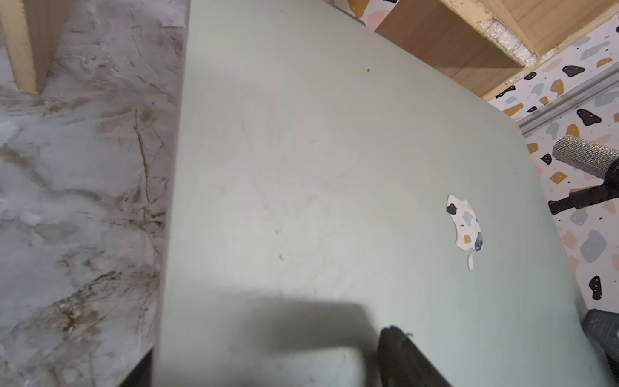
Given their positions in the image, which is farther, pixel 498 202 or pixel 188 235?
pixel 498 202

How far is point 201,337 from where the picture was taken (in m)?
0.064

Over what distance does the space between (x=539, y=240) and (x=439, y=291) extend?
140 millimetres

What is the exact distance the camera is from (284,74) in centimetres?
10.6

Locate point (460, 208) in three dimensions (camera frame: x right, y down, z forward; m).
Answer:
(0.079, 0.007, 0.159)

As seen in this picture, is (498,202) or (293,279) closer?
(293,279)

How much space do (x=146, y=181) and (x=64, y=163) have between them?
0.058 metres

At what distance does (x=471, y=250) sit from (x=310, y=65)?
0.385 feet

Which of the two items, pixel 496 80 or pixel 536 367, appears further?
pixel 496 80

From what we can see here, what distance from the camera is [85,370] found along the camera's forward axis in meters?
0.171

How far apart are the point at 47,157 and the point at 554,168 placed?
36.11 inches

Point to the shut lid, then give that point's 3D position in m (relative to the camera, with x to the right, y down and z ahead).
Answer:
[305, 180], at (-0.002, -0.004, 0.097)

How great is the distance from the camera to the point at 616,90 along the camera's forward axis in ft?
2.121

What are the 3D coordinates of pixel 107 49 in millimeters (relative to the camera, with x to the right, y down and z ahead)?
(-196, -130, 258)

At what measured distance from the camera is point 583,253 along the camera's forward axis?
648mm

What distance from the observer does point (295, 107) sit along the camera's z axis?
0.104 m

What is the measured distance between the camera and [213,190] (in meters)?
0.075

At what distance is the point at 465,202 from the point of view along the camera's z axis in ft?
0.536
